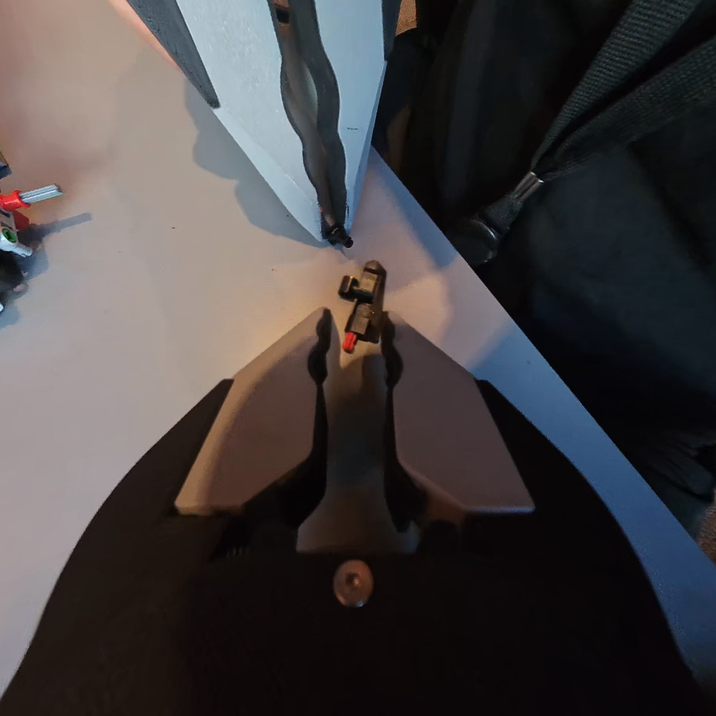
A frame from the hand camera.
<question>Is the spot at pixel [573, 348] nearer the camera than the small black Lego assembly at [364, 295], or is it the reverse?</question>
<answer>The small black Lego assembly at [364, 295] is closer.</answer>
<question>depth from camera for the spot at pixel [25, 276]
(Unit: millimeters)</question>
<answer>Approximately 156mm.</answer>
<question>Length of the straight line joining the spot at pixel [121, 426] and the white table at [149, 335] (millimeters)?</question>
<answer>40mm or so.</answer>
